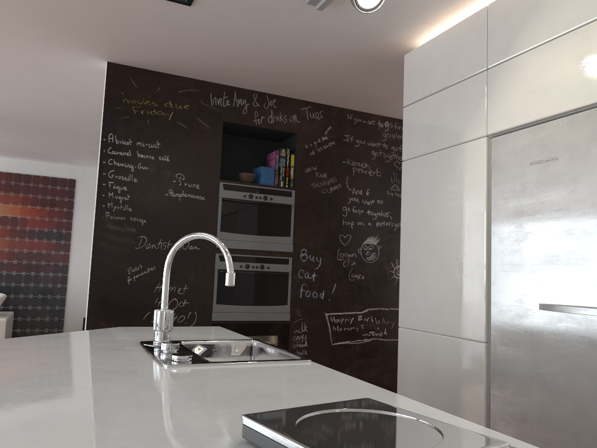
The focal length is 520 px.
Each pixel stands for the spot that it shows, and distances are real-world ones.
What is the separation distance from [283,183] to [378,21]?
149cm

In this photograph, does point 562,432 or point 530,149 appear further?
point 530,149

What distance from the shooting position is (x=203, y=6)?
2633 mm

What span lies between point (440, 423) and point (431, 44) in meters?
2.35

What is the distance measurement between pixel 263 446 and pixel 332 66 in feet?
9.49

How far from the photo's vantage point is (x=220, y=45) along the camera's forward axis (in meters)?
3.08

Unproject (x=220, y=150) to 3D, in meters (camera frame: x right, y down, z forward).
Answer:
(-0.56, -0.52, 3.67)

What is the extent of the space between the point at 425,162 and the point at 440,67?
486mm

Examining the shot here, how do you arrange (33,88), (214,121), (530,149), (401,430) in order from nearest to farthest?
(401,430)
(530,149)
(214,121)
(33,88)

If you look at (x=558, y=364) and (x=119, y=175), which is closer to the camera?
(x=558, y=364)

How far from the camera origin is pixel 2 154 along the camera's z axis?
6446mm

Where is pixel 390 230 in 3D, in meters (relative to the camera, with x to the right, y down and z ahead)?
(0.75, 0.05, 4.23)

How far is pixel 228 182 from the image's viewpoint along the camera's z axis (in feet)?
12.1

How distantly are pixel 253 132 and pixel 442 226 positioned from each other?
189 centimetres

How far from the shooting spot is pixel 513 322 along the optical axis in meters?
2.12

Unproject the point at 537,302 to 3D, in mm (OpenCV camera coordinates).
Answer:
(936, 307, 2021)

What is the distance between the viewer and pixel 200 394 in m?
1.12

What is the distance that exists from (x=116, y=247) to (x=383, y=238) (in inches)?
80.7

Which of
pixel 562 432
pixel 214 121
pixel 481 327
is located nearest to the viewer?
pixel 562 432

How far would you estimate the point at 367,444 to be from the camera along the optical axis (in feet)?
2.31

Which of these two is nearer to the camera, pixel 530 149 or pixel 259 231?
pixel 530 149

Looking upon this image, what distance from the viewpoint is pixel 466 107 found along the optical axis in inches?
96.8

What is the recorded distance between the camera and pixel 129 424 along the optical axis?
2.99 feet
